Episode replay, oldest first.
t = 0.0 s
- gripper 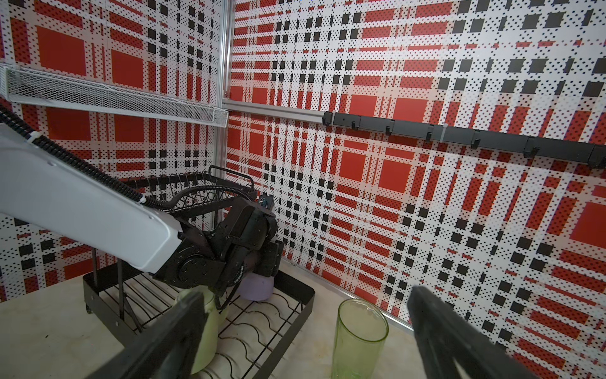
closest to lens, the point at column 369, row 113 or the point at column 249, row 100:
the point at column 369, row 113
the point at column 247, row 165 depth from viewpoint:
812 millimeters
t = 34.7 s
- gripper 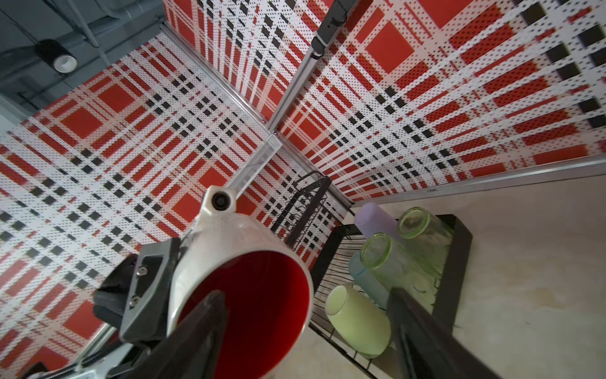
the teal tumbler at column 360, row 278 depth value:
414 millimeters
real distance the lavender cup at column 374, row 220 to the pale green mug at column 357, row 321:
177 millimeters
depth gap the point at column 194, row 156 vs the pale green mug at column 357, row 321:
405 millimeters
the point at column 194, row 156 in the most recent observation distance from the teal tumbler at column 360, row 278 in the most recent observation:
674 millimeters
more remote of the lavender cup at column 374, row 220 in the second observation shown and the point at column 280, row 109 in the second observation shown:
the point at column 280, row 109 in the second observation shown
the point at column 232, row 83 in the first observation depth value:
790 millimeters
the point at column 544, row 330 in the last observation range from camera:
264 millimeters
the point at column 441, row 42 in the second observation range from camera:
369 millimeters
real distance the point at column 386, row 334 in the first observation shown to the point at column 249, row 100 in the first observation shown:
739 millimeters
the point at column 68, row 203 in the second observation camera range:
622 millimeters
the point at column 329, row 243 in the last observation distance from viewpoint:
724 millimeters
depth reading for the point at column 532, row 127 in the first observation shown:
402 millimeters
